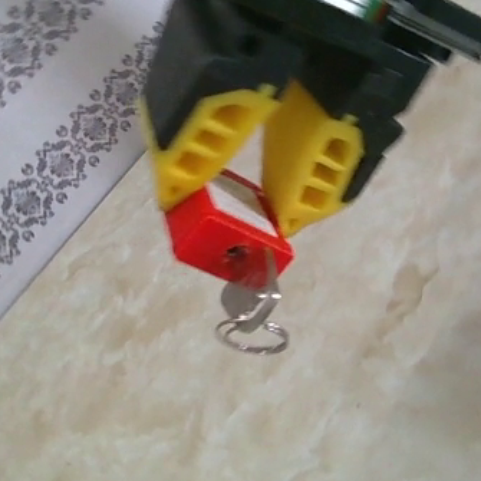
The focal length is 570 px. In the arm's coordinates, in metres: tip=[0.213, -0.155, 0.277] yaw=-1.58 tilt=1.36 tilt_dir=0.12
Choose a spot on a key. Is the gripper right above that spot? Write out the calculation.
Key: pixel (254, 309)
Spot straight below the gripper: below the image
Offset right in the image ≈ -0.024 m
Offset up in the image ≈ 0.055 m
Image right, in the arm's axes = (cos(yaw), sin(yaw)) = (cos(-1.58), sin(-1.58)) = (-0.009, -1.000)
Image up, in the arm's axes = (-sin(yaw), cos(yaw)) = (1.000, -0.009)
Move = offset right * image right + offset up * image up = -0.024 * (-0.009, -1.000) + 0.055 * (1.000, -0.009) = (0.055, 0.024) m
Target = tip + move = (0.213, -0.155) + (0.055, 0.024) = (0.268, -0.131) m
Length of the move = sqrt(0.055^2 + 0.024^2) = 0.060 m
Lined up (within 0.02 m)? 0.060 >= 0.02, so no
